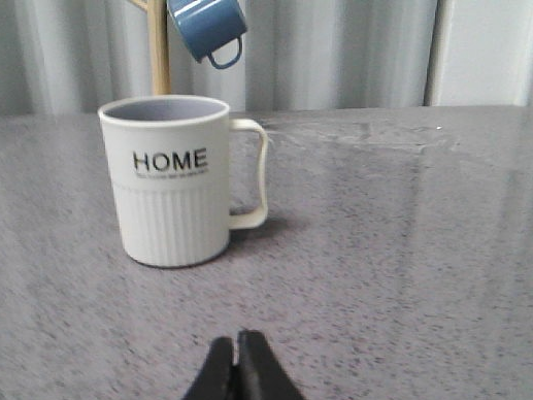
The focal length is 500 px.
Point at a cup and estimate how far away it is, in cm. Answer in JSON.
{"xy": [165, 141], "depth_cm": 28.5}
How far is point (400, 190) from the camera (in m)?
0.443
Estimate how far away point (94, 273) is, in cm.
32.3
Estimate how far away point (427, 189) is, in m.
0.444
